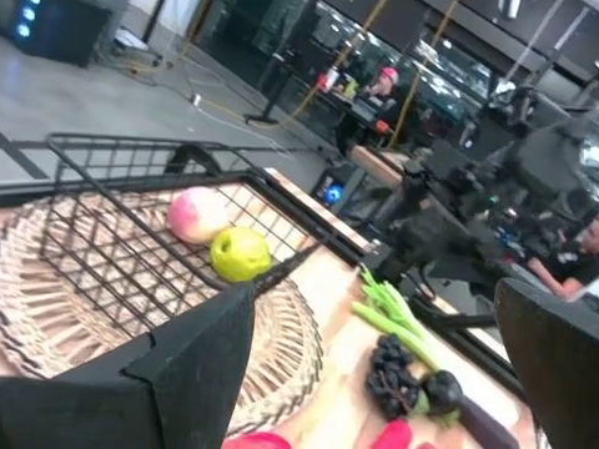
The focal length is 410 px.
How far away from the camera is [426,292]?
83.6cm

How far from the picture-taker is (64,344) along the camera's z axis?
1.166 ft

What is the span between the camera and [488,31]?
4.113 metres

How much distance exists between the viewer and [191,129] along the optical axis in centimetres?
330.9

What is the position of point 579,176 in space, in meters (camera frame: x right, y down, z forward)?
(0.294, -0.051, 0.396)

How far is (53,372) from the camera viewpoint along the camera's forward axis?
1.080ft

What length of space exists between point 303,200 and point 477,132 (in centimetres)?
41.7

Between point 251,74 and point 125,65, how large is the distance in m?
1.552

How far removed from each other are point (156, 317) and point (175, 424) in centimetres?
38.7

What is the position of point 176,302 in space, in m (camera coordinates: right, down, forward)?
(-0.135, 0.087, 0.463)

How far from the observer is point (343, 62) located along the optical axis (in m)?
4.392

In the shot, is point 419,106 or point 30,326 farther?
point 419,106

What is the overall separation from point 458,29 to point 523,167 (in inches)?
178.87

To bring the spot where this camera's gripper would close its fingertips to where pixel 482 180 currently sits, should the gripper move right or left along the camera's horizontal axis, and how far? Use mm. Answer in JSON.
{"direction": "right", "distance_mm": 192}

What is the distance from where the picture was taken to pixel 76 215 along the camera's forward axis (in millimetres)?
494

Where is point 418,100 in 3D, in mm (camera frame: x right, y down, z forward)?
(1323, -1373, 4368)

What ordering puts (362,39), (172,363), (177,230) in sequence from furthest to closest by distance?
(362,39) → (177,230) → (172,363)

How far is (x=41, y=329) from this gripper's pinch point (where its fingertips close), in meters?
0.349

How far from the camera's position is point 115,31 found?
11.056 feet

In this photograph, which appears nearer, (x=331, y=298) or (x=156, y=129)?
(x=331, y=298)

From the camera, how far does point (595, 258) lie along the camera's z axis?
216.6 cm

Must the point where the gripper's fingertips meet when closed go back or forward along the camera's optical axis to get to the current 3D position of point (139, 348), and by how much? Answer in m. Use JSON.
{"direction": "back", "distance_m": 0.036}

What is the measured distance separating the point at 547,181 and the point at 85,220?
521 mm

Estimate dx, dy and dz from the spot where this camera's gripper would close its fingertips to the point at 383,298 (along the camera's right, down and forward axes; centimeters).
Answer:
(12.9, 11.1, 59.4)

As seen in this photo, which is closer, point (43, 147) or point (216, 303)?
point (216, 303)

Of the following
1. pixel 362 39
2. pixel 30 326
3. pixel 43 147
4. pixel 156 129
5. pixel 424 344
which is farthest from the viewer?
pixel 362 39

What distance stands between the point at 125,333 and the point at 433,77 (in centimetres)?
453.6
